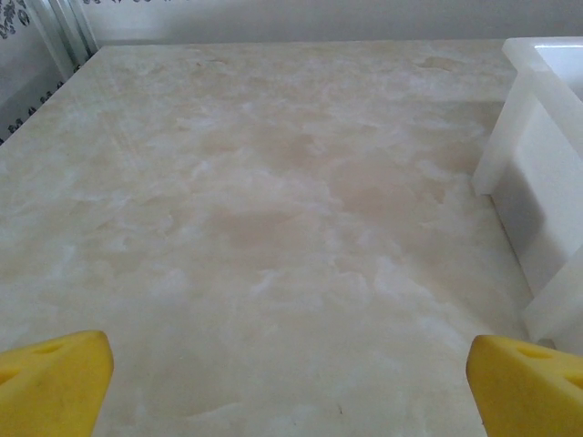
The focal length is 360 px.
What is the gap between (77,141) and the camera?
28.3 cm

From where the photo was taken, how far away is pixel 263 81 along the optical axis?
332 mm

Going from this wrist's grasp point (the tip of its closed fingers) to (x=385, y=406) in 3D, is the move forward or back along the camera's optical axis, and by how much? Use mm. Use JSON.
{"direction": "forward", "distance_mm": 48}

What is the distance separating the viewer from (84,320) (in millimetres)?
175

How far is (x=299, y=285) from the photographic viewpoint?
0.18m

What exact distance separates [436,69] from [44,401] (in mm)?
366

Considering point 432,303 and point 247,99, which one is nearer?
point 432,303

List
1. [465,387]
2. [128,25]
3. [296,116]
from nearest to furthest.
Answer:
[465,387] → [296,116] → [128,25]

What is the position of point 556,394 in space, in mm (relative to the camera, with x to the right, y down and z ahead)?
(49, 32, 65)

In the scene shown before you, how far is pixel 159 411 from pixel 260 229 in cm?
10.4

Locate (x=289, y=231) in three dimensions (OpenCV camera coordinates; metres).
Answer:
(0.002, 0.006, 0.207)

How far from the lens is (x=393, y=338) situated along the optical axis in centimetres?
16.1

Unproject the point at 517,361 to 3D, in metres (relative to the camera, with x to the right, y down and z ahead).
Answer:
(0.049, 0.030, 0.075)

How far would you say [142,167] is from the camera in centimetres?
25.5

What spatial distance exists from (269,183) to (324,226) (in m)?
0.05

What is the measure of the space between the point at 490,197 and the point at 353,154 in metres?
0.09

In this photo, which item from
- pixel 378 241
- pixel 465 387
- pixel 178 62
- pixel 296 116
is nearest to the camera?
pixel 465 387

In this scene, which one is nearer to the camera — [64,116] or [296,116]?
[296,116]

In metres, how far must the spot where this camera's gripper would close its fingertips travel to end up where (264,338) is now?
0.07

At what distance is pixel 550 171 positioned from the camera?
0.16m

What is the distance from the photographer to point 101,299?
183mm

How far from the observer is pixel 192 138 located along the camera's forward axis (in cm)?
27.6

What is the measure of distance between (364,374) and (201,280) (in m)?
0.09

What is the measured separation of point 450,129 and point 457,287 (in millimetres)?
140

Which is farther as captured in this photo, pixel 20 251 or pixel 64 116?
pixel 64 116

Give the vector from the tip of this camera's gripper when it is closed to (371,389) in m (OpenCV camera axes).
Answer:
(0.035, 0.035, 0.053)

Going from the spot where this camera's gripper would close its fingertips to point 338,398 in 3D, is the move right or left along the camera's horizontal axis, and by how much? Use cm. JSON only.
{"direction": "right", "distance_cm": 2.1}
